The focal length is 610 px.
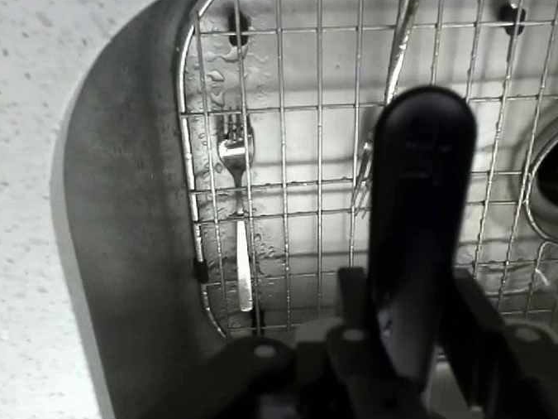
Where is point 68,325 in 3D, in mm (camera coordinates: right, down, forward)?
(-87, 48, 250)

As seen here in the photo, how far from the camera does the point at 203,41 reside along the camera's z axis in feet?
1.367

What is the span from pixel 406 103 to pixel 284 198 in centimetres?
36.0

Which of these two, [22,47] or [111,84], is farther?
[111,84]

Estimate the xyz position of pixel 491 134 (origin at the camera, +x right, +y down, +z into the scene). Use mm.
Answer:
(165, -58, 471)

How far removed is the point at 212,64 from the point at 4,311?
0.785 feet

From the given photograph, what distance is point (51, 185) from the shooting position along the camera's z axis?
0.220 meters

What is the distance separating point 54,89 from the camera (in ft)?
0.663

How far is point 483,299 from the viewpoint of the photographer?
14.4 centimetres

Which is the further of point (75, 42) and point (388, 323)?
point (75, 42)

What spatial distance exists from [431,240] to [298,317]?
1.364 ft

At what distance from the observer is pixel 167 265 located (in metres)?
0.445

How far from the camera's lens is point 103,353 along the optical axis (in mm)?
274

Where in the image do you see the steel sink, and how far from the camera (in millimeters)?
(112, 173), 307 millimeters

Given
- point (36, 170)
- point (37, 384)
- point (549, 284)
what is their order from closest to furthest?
1. point (36, 170)
2. point (37, 384)
3. point (549, 284)

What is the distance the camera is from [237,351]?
11.8 centimetres

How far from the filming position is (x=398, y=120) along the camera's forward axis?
0.419ft

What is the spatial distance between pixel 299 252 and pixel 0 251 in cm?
31.0
